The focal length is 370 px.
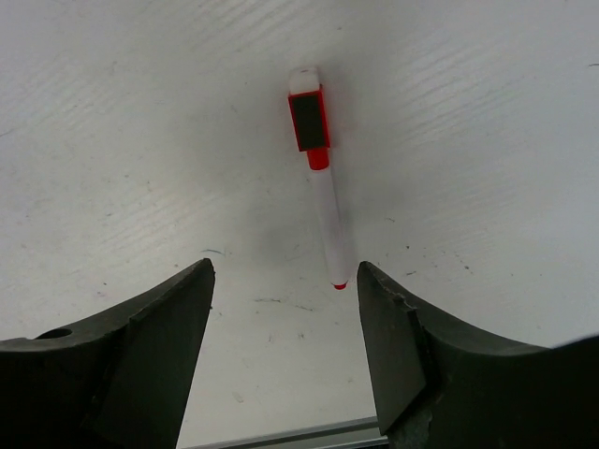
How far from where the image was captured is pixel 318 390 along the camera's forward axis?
27.1 centimetres

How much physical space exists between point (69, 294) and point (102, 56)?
0.158 meters

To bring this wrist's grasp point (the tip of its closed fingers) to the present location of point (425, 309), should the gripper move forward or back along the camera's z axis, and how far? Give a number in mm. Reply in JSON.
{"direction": "back", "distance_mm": 53}

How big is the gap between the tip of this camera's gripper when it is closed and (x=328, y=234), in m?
0.047

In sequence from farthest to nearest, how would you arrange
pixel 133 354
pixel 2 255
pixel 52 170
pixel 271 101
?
pixel 2 255 > pixel 52 170 > pixel 271 101 > pixel 133 354

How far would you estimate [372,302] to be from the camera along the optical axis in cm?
12.5

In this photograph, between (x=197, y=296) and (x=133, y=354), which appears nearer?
(x=133, y=354)

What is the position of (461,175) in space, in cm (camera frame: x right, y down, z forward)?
(7.3, -2.5, 16.5)

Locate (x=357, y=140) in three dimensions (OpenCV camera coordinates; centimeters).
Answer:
(2.5, -3.9, 16.0)

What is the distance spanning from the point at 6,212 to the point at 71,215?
0.039 m

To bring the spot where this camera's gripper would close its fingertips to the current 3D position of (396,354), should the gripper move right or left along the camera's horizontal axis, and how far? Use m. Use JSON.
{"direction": "right", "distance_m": 0.031}

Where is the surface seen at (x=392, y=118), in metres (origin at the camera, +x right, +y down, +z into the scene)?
(0.039, -0.047, 0.153)

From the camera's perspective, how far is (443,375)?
0.065 metres

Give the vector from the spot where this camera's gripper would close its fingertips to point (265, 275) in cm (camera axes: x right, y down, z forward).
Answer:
(-1.3, 0.9, 6.1)

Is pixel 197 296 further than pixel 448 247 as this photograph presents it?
No

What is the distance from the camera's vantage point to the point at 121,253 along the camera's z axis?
0.693 feet

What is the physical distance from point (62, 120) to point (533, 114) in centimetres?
20.5

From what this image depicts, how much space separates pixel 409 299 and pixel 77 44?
0.530ft

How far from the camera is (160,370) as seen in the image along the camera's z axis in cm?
9.7

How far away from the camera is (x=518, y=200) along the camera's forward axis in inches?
6.66

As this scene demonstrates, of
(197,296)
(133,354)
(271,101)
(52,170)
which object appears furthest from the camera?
(52,170)

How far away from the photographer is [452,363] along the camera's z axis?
6.1cm

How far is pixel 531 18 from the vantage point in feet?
0.422

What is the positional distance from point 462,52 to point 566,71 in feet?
0.131

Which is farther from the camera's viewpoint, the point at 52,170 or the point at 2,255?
the point at 2,255

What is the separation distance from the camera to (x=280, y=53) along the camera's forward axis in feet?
0.471

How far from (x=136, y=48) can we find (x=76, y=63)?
0.029 metres
